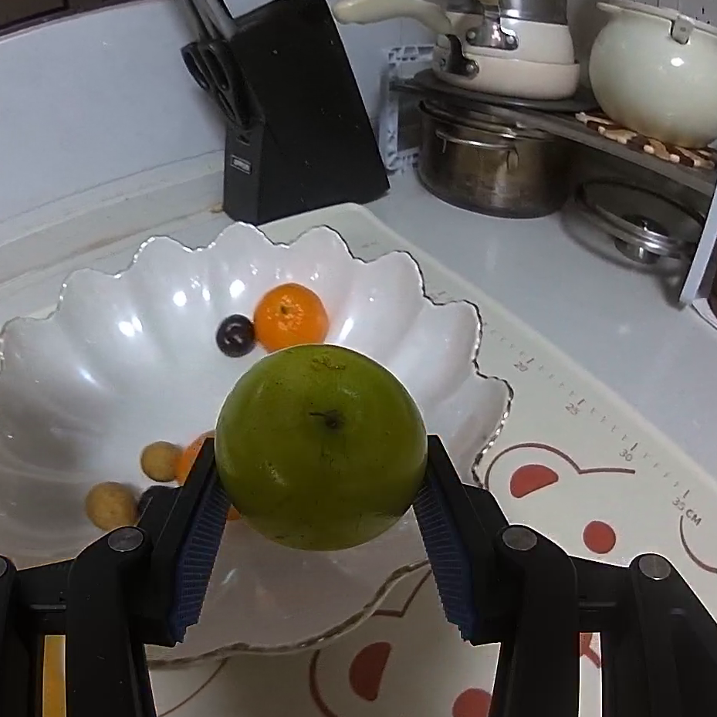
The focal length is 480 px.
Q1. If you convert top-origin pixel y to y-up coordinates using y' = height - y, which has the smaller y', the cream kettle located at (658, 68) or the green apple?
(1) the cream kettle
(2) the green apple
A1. 2

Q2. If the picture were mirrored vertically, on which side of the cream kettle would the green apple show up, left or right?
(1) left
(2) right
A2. 1

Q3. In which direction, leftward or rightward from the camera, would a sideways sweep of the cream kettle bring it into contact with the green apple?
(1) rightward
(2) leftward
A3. 2

